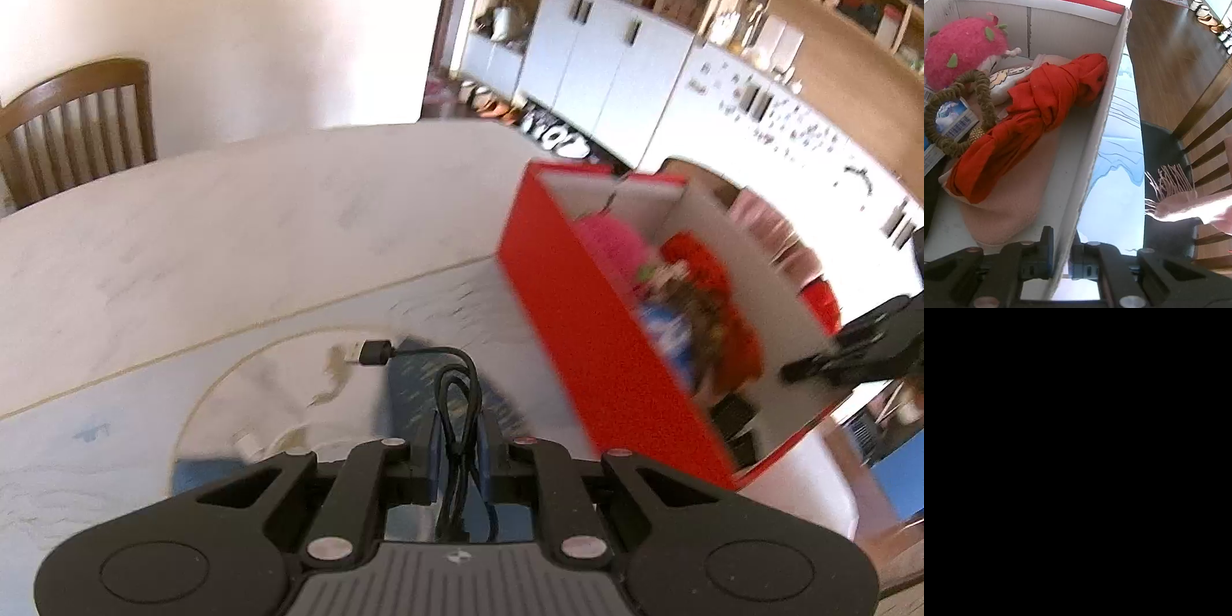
Query: Find the distance between the pink cloth at (1006,206) and the camera. Report lengths in millimetres. Just the number.
Result: 187
Query: Distance of point (1124,243) from camera < 400 mm? Reply YES or NO.
Result: YES
Query: Of point (1186,82) and point (927,140), which sits deeper in the scene?
Result: point (1186,82)
Query: How far off is point (1196,187) from the pink cloth at (1006,206)? Report lengths in millimetres. Just the number.
Result: 547
Query: Point (1048,142) and point (1196,187): which one is nearer to the camera?
Result: point (1048,142)
Query: Which object has the greater depth, point (1112,193) or point (1183,107)?
Result: point (1183,107)
Query: Using depth, how far is point (1112,193) from point (1048,142)? Report lengths in millimetres. Just the number.
Result: 80
Query: how far point (1186,82) from point (1183,107)
Report lengths in millimetres. Just the number.
Result: 232
